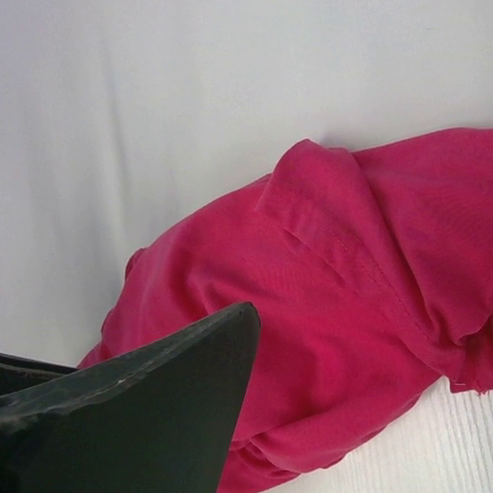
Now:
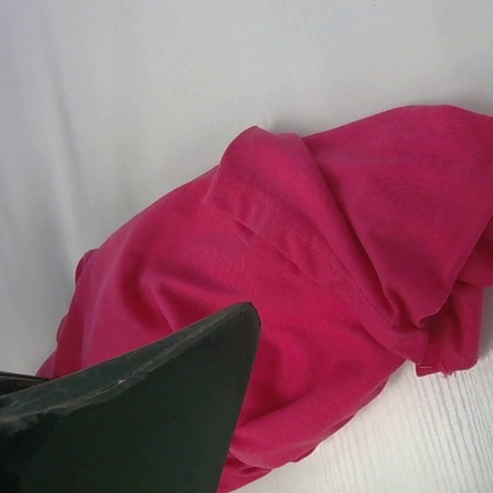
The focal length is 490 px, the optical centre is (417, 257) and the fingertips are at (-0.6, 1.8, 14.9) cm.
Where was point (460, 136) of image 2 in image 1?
out of view
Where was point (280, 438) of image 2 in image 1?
[313, 444]
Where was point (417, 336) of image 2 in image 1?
[455, 353]
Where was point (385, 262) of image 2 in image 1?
[428, 279]
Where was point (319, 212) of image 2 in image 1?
[366, 226]
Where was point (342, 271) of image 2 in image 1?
[385, 285]
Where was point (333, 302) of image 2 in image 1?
[374, 314]
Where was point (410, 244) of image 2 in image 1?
[454, 263]
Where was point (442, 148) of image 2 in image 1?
[489, 171]
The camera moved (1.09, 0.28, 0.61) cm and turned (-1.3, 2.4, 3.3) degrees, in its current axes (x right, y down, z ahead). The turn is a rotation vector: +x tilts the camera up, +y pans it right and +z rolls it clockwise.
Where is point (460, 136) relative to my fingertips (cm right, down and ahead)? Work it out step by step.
In image 1: out of view, so can't triangulate
Depth ≈ 23.7 cm
Right of the camera = (x - centre x) · depth / focal length = (460 - 417) · 23.7 / 490 = 2.1 cm
Down from the camera = (y - centre y) · depth / focal length = (136 - 257) · 23.7 / 490 = -5.9 cm
Offset = (right, down, depth) - fingertips = (2.1, -5.9, 23.7) - (-0.6, 1.8, 14.9) = (2.7, -7.7, 8.8) cm
Between the fingers? no
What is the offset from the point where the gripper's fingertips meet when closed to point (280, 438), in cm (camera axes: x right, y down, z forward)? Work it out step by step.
In image 1: (313, 444)
Lens distortion: small
With the camera's turn undone = (313, 444) rotated by (1.3, -2.4, -3.3) degrees = (303, 439)
Parallax in x = 303 - 280 = 23 px
Pixels from centre = 303 - 417 = -114 px
Depth = (focal length · move right - pixels from centre · move ahead) / parallax = (490 · 1.09 - (-114) · 0.61) / 23 = (534.1 - (-69.54)) / 23 = 603.64 / 23 = 26.2 cm
Right of the camera = (x - centre x) · depth / focal length = (280 - 417) · 26.2 / 490 = -7.3 cm
Down from the camera = (y - centre y) · depth / focal length = (438 - 257) · 26.2 / 490 = 9.7 cm
Offset = (right, down, depth) - fingertips = (-7.3, 9.7, 26.2) - (-0.6, 1.8, 14.9) = (-6.7, 7.9, 11.3) cm
Between the fingers? no
